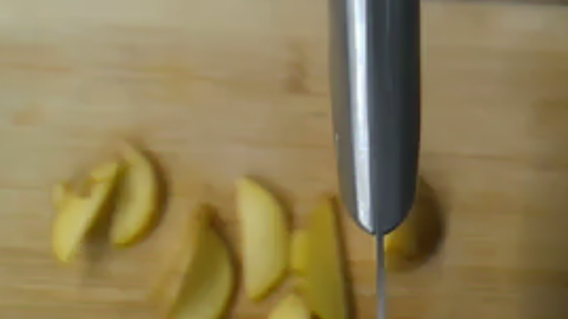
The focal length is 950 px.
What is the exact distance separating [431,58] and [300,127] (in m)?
0.054

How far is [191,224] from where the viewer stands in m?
0.345

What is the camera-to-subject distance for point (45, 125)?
0.350 meters

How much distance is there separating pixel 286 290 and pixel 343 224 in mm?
31

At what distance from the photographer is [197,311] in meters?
0.342

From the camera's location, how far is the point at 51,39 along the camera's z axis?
352mm

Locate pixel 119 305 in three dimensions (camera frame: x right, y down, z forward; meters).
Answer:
(-0.057, 0.051, 0.344)

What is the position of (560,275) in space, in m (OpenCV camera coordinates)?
(0.100, 0.042, 0.336)

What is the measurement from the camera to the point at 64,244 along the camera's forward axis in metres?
0.344

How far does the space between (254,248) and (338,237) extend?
3.0 centimetres

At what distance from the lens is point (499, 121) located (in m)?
0.341

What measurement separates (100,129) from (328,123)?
0.264 ft

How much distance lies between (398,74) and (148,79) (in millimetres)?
207

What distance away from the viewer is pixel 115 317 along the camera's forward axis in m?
0.344

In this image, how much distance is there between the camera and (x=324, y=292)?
340 millimetres

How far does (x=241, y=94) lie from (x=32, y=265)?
3.69 inches

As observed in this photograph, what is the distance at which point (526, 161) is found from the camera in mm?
339

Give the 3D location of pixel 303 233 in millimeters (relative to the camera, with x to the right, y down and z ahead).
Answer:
(7, 26, 342)
